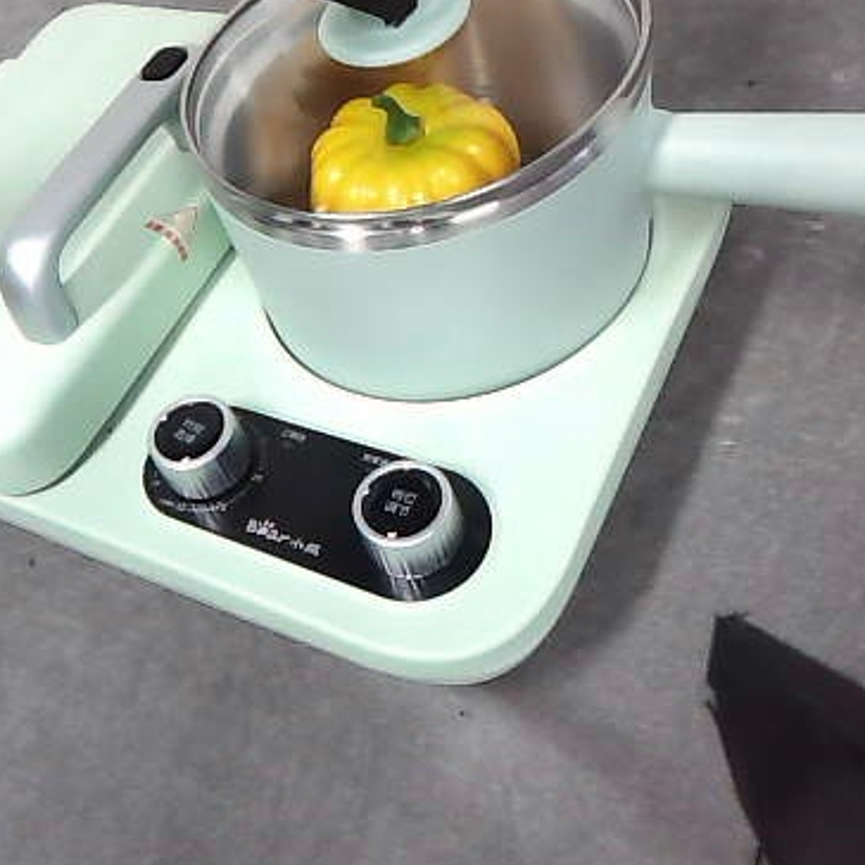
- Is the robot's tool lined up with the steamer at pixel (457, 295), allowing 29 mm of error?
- Nope
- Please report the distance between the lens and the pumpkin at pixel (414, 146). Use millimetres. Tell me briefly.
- 375 mm, roughly.
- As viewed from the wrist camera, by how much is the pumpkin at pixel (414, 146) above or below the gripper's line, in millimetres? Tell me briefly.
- 19 mm up.
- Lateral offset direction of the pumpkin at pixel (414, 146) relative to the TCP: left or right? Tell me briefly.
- Right, judging by the image.
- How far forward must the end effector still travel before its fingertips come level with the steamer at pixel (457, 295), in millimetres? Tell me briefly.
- 223 mm more.
